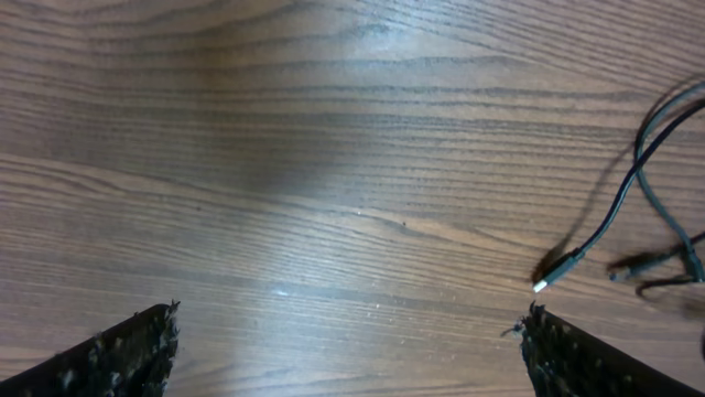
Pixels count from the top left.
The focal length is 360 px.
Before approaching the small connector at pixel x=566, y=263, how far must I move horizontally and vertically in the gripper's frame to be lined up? 177 millimetres right, 105 millimetres down
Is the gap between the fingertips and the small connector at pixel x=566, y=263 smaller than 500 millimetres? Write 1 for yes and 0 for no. 1
